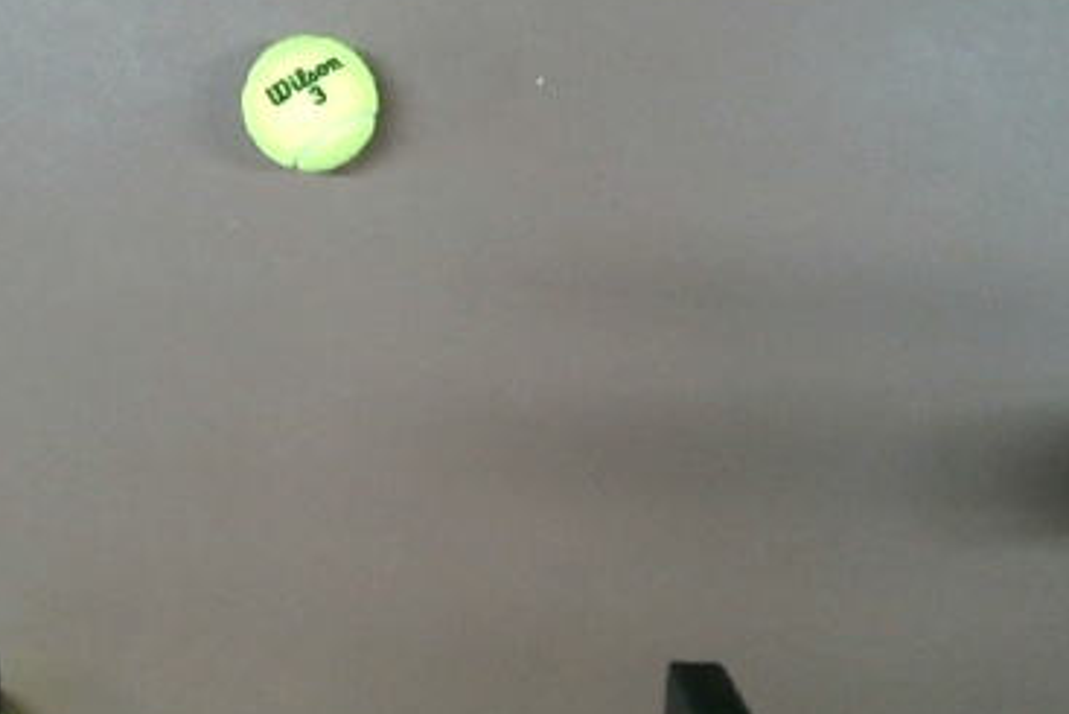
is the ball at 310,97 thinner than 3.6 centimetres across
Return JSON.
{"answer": false}
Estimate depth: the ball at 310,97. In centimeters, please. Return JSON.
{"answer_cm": 55.3}
